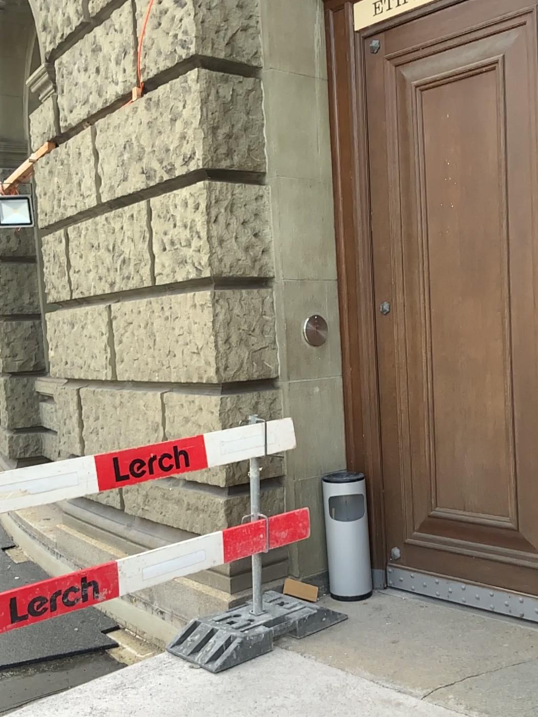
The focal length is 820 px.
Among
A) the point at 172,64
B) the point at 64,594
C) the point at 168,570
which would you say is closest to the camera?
the point at 64,594

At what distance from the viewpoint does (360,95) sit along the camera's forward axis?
4152mm

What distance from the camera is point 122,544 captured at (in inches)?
188

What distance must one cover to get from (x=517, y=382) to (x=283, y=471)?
1.28 m

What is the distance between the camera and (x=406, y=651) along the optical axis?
11.2ft

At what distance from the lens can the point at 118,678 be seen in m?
3.35

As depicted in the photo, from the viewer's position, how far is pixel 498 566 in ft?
12.2

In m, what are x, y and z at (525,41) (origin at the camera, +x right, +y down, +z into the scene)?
(1.08, -1.34, 3.50)

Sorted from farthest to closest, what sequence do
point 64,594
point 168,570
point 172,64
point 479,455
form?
point 172,64 > point 479,455 > point 168,570 > point 64,594

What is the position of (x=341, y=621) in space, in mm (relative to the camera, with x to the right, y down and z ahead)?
(340, 1238, 3803)

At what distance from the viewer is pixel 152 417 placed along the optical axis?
178 inches

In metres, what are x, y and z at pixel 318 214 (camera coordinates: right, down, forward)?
(0.25, -0.74, 4.26)

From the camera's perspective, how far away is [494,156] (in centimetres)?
364

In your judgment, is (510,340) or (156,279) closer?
(510,340)

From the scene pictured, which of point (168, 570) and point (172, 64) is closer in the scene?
point (168, 570)

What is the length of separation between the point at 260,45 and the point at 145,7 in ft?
2.09

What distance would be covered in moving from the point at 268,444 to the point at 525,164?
164cm

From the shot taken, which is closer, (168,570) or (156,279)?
(168,570)

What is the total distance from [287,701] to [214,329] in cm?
175

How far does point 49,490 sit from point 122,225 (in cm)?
201

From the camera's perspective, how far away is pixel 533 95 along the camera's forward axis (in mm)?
3481

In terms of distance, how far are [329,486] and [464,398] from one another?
81cm

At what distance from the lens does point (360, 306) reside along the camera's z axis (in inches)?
166
